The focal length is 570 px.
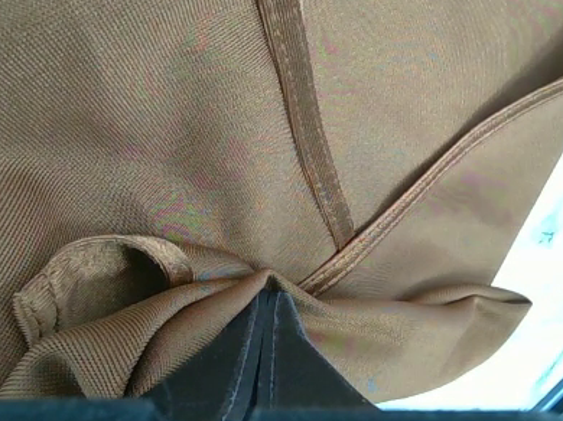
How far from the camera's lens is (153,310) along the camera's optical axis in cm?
11.2

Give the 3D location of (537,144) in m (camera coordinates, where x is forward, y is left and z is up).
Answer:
(0.229, -0.105, 0.027)

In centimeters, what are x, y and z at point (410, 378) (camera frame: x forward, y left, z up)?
(20.7, -4.8, -6.3)

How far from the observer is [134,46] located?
4.08 inches

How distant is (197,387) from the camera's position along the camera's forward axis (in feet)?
0.274

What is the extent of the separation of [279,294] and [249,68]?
56 mm

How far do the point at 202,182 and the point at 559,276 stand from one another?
301 millimetres

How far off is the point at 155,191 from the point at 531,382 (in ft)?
1.293

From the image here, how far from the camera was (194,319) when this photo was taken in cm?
11.7

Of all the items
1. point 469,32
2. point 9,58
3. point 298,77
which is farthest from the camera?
point 469,32

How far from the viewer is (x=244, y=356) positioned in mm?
97

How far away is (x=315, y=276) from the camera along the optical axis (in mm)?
166

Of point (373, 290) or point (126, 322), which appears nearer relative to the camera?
point (126, 322)

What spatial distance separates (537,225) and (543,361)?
0.178 meters

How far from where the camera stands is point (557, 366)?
17.91 inches

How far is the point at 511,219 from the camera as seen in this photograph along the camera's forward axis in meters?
0.244

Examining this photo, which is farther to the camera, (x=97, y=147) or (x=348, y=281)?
(x=348, y=281)

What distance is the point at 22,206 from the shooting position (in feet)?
0.325

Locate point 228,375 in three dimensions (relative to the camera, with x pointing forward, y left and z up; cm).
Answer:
(8.9, 0.8, -2.6)

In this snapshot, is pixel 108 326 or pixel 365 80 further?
pixel 365 80

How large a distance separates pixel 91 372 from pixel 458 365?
17.1cm

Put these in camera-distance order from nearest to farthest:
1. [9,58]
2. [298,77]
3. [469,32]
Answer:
[9,58]
[298,77]
[469,32]

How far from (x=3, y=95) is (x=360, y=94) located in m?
0.090
